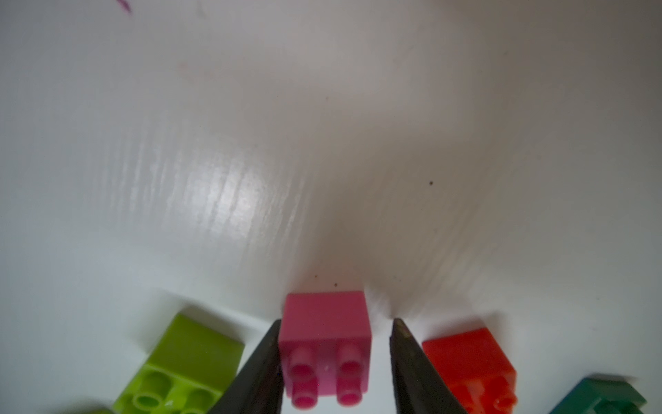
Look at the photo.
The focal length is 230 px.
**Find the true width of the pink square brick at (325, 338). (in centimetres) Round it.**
3

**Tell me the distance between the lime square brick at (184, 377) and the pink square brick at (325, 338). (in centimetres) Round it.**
5

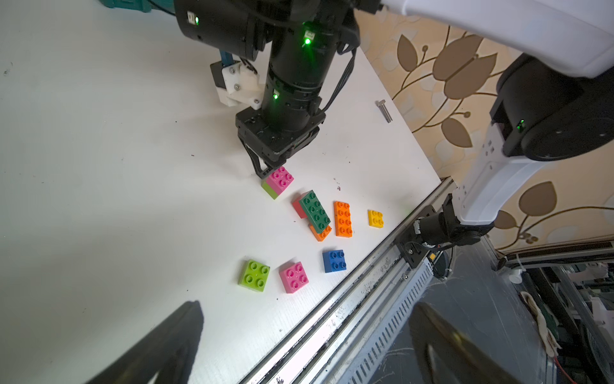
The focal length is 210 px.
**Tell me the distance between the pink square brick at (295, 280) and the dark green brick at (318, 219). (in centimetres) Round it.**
10

